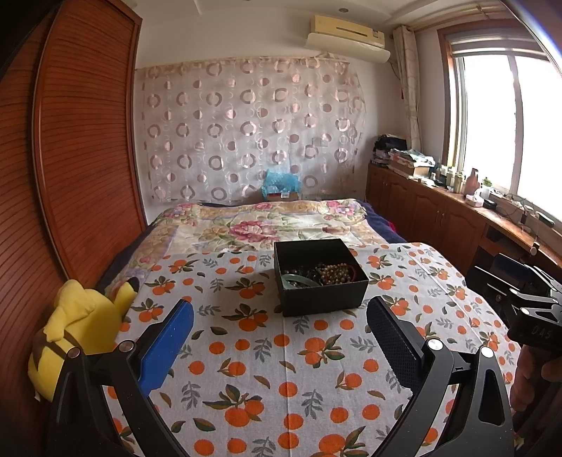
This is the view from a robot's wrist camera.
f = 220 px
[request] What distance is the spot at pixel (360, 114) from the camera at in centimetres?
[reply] Approximately 187.6 centimetres.
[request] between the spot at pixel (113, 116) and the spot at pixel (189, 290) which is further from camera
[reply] The spot at pixel (113, 116), I'd say.
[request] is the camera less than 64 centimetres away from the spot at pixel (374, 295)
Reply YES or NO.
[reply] YES
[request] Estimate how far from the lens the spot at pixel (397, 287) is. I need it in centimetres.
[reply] The camera is 35.6 centimetres from the spot at pixel (397, 287).
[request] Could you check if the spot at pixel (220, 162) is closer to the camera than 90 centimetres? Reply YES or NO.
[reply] NO
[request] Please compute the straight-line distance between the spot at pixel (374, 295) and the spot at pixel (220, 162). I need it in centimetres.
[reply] Approximately 196.7 centimetres.
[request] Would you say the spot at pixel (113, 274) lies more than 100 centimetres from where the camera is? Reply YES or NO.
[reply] NO
